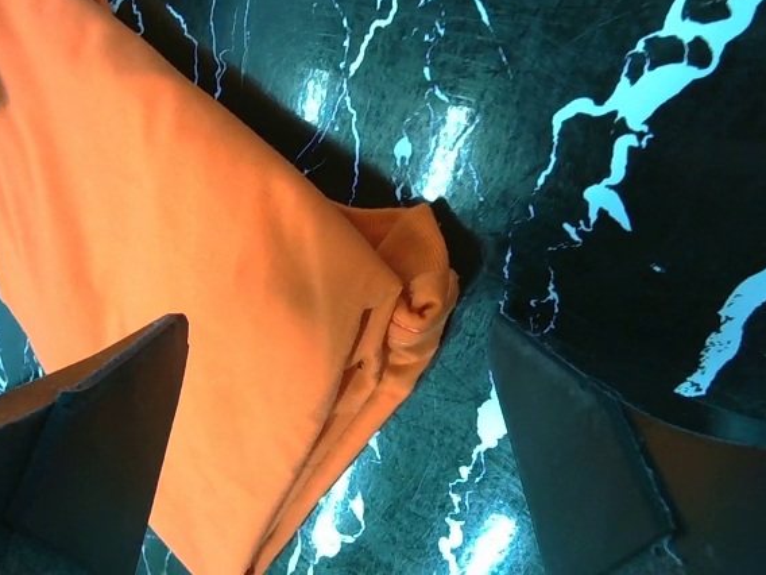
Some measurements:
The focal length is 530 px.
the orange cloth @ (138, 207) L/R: left
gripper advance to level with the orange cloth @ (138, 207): 5 centimetres
